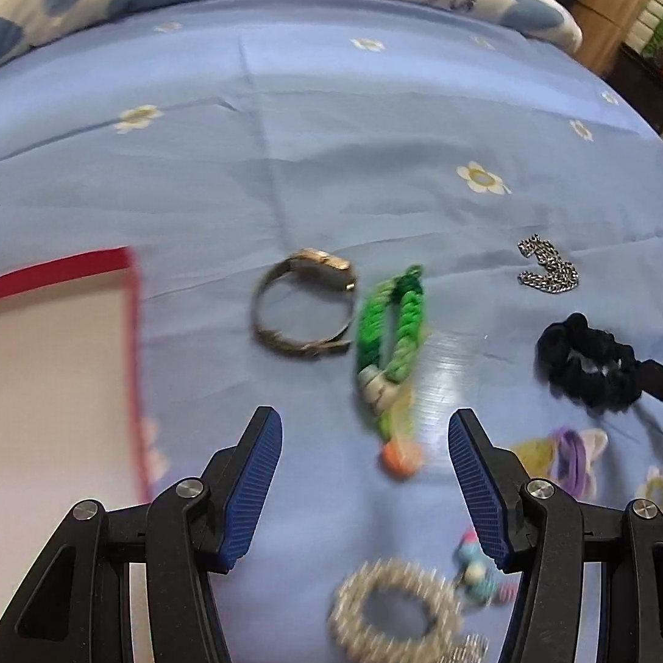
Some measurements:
Since the black scrunchie won't move, the watch must go to the right in the image to meet it.
The black scrunchie is the target; the vertical direction the watch needs to travel in the image is down.
